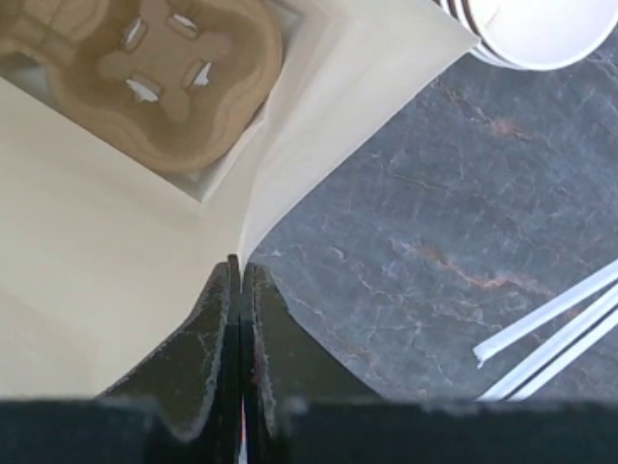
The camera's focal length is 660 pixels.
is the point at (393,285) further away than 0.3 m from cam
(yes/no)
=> yes
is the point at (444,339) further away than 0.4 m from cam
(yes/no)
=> yes
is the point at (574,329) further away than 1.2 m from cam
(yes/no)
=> no
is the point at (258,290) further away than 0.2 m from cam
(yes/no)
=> no
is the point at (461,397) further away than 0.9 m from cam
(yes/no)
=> no
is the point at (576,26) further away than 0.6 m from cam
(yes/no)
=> no
